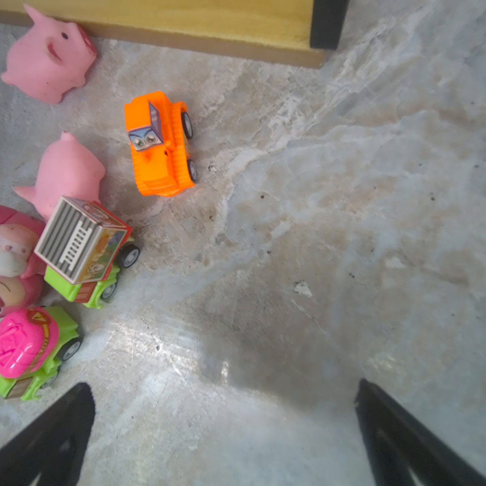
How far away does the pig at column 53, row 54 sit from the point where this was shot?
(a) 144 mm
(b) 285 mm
a
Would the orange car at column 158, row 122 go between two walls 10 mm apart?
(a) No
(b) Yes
a
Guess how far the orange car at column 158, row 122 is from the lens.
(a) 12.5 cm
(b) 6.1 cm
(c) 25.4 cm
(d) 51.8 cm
a
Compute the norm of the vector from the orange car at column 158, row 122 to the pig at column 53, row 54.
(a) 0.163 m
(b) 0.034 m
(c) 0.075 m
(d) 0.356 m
c
